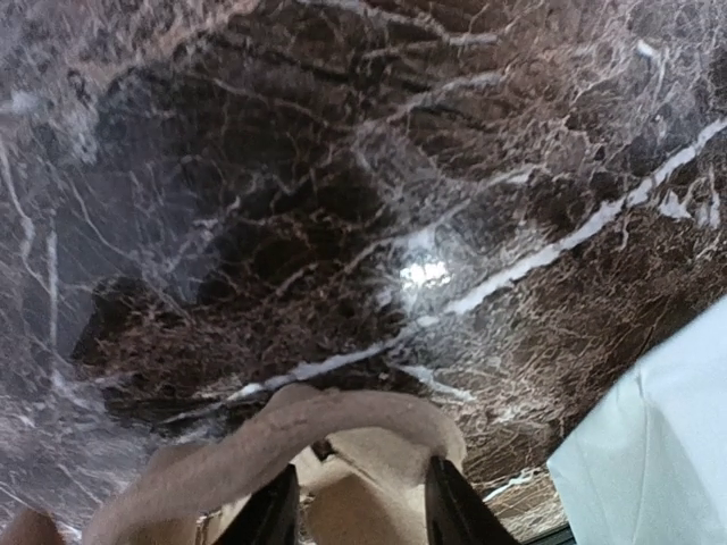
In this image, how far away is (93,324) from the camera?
0.104 meters

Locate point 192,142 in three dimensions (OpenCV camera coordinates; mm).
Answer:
(-39, -32, 86)

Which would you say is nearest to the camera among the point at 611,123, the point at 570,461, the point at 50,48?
the point at 50,48

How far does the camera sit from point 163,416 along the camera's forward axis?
0.122 meters

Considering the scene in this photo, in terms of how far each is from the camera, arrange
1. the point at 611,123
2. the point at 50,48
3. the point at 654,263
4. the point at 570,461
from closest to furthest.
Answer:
the point at 50,48, the point at 611,123, the point at 654,263, the point at 570,461

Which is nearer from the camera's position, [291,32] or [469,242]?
[291,32]

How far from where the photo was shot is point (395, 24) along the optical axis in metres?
0.078

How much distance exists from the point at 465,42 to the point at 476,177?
0.035 meters

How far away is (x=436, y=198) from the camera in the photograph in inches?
3.84

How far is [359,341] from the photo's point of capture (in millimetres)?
114

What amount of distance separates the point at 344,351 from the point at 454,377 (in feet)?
0.128

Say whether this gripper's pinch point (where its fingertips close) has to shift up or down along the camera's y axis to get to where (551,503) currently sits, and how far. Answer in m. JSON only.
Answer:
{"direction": "down", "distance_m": 0.076}

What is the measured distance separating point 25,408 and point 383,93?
0.181 metres

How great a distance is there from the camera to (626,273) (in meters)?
0.113

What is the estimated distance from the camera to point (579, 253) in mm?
108

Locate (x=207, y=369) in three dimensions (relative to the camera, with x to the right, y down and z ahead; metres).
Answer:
(-0.046, 0.030, 0.114)

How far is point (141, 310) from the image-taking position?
0.104 meters

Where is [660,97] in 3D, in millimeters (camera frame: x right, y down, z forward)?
(97, -56, 87)

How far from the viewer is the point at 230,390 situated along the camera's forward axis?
0.119 metres

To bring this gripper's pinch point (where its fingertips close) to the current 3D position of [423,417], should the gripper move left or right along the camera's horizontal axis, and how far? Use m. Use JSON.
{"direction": "right", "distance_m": 0.021}

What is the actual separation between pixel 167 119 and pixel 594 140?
0.115 metres

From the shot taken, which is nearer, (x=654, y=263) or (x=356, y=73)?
(x=356, y=73)

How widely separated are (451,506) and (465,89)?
0.096 metres

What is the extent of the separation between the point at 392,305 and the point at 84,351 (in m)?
0.103

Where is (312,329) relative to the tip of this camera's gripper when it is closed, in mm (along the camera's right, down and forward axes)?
(-14, -38, 19)

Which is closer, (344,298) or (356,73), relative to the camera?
(356,73)

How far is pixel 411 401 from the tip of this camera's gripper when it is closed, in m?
0.038
